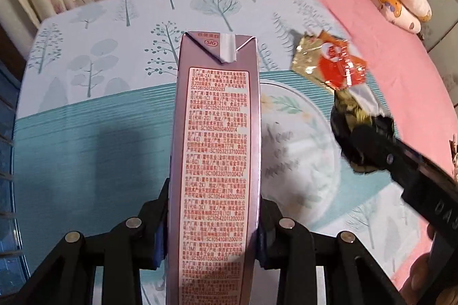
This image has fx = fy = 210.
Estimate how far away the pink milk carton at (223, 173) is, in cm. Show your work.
Physical size: about 3.8 cm
Edges: (169, 171), (259, 175)
Apparent size = sqrt((259 - 169)^2 + (175 - 171)^2) = 90 px
Distance from the camera = focal length * physical size / apparent size = 210 * 3.8 / 90 = 8.9 cm
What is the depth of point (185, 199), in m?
0.082
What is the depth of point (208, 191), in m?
0.083
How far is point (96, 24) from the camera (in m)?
0.287
